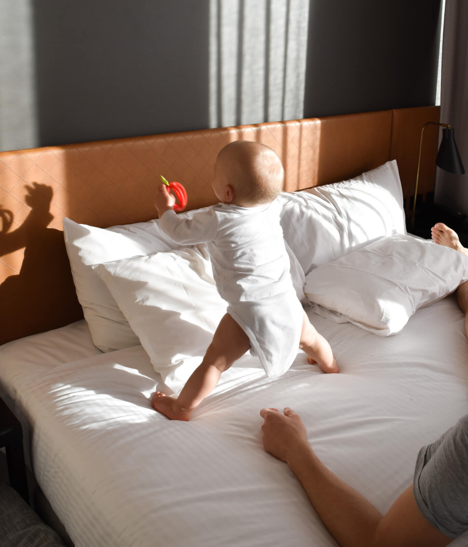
Operator: What is the real-world size of the white onesie at its longest?
Robot: 0.41 meters.
Operator: the baby, width
Robot: 0.28 meters.
Operator: Estimate how far from the lens the white onesie is.
Robot: 1.77 meters.
